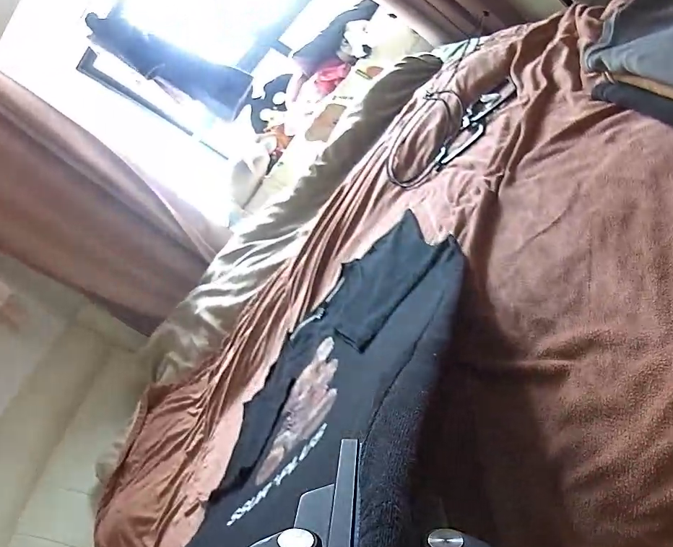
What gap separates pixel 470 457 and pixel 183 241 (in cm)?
178.6

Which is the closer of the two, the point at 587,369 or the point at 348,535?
the point at 348,535

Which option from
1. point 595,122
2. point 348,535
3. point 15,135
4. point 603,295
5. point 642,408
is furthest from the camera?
point 15,135

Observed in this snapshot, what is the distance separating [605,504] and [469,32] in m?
1.672

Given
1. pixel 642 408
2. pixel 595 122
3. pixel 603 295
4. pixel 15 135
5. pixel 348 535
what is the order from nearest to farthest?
1. pixel 348 535
2. pixel 642 408
3. pixel 603 295
4. pixel 595 122
5. pixel 15 135

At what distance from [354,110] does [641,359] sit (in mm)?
1152

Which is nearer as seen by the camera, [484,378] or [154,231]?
[484,378]

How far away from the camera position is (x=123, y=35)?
75.84 inches

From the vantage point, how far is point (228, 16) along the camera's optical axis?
6.483 feet

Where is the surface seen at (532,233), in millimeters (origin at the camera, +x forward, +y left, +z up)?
(397, -183, 42)

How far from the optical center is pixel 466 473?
26.5cm

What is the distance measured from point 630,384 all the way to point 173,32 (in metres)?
2.459

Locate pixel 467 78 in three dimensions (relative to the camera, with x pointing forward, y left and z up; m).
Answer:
(0.741, -0.227, 0.360)

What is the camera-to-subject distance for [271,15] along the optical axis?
196.6 centimetres

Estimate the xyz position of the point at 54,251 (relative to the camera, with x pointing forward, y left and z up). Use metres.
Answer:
(1.957, 1.420, 0.155)

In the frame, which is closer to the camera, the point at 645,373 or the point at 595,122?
the point at 645,373

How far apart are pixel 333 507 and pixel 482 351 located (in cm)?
28.3

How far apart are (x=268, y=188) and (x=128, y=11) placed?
1.359 meters

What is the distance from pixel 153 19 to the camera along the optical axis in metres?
1.960

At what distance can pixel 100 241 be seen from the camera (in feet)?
6.269

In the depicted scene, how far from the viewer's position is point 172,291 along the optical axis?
1981 mm

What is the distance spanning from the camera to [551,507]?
207 millimetres

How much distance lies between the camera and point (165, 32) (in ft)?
6.578
